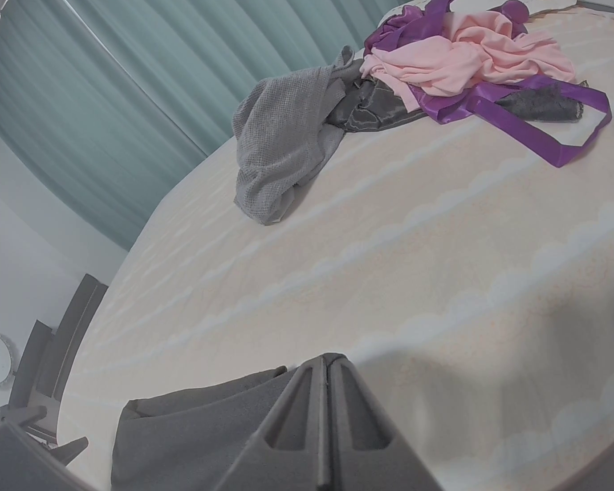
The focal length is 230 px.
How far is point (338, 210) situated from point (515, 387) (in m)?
0.190

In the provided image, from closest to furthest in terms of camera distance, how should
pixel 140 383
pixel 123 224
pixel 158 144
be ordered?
pixel 140 383
pixel 158 144
pixel 123 224

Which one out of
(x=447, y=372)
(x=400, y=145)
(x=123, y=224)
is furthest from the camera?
(x=123, y=224)

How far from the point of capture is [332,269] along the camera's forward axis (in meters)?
0.179

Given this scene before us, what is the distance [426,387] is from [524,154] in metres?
0.182

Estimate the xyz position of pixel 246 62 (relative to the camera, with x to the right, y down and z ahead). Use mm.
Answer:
(-361, -1051, 1096)

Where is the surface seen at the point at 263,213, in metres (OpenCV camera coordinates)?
(-0.048, -0.035, 0.253)

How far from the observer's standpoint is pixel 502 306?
9.4 cm

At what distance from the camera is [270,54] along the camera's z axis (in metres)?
1.069

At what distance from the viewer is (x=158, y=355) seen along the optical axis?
0.862 ft

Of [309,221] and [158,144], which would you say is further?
[158,144]

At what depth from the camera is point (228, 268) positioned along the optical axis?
0.909 feet

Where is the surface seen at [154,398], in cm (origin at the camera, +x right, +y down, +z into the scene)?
(-17.2, 16.9, 20.3)

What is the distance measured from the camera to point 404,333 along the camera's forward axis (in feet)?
0.392

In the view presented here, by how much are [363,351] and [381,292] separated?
3.9cm

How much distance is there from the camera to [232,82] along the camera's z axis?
46.25 inches

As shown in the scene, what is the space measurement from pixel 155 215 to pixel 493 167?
4.481ft

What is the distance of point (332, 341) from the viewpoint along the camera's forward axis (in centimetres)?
14.3

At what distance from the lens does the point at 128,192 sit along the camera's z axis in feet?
5.526

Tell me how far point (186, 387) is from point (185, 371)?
2.0cm

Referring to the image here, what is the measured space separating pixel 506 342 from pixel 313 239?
0.167 metres

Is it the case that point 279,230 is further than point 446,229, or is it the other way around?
point 279,230

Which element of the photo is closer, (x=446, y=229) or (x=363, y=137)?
(x=446, y=229)
